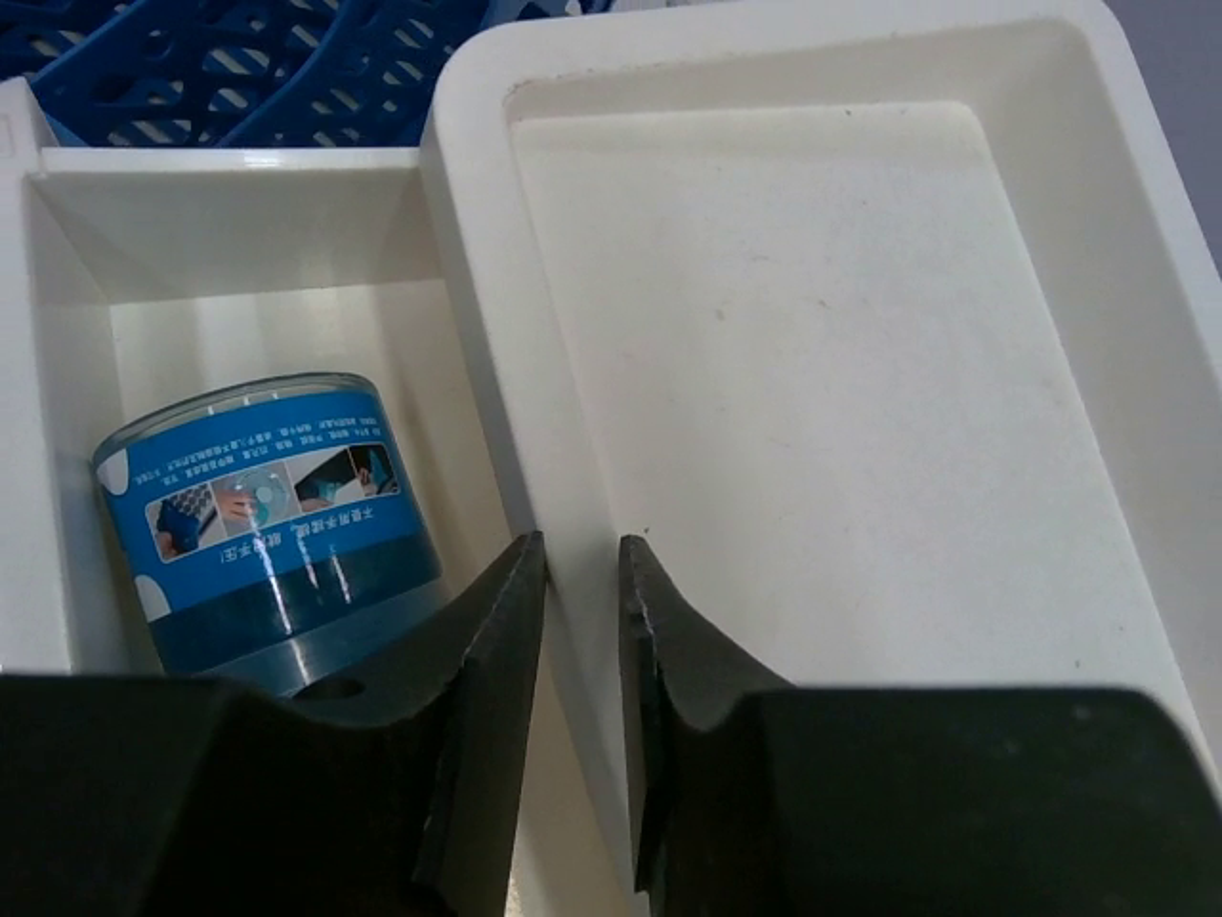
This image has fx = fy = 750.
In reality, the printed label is 0.036 metres wide.
